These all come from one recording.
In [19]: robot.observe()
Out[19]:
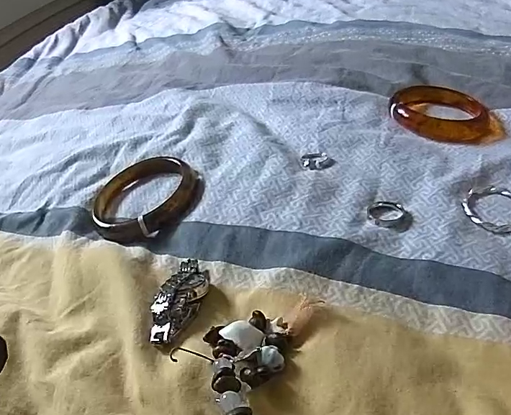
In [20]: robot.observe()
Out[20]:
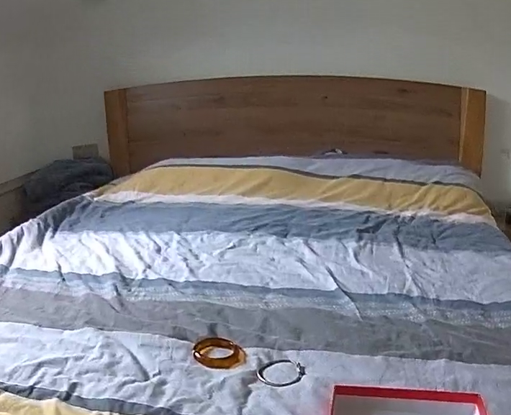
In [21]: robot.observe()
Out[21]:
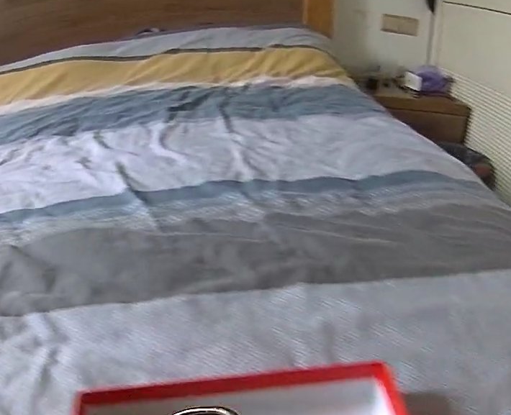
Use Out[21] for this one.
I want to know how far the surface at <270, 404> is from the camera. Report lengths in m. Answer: Maybe 0.27 metres.
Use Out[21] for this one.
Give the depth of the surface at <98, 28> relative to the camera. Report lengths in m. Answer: Estimated at 1.58 metres.
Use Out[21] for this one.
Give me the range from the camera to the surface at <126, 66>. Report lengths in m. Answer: Somewhere near 1.31 metres.
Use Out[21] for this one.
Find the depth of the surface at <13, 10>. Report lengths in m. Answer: Estimated at 1.47 metres.
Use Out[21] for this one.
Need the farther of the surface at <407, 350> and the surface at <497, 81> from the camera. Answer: The farther one is the surface at <497, 81>.
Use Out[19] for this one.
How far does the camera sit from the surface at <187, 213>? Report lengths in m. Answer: Its depth is about 0.26 metres.
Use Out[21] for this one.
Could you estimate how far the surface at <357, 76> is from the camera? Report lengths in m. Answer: Depth: 1.83 metres.
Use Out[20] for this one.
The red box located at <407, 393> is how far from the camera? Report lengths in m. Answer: It's 0.52 metres away.
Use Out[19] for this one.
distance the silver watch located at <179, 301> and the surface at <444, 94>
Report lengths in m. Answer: Best guess: 0.26 metres.
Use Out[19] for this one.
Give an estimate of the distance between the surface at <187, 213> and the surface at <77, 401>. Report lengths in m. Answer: Roughly 0.13 metres.
